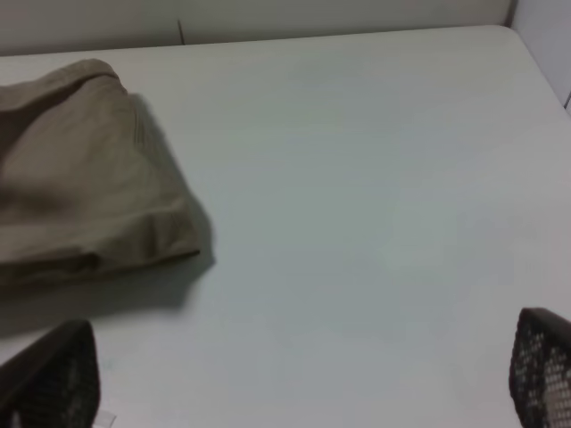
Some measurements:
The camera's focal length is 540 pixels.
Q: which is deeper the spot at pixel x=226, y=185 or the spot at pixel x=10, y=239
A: The spot at pixel x=226, y=185
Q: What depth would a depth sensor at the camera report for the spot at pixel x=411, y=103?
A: About 0.593 m
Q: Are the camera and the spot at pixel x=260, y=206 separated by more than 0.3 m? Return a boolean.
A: True
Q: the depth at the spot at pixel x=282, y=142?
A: About 0.560 m
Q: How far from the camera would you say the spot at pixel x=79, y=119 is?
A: About 0.525 m
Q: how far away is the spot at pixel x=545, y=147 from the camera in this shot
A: About 0.543 m
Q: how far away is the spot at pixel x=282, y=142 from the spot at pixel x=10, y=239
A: About 0.266 m
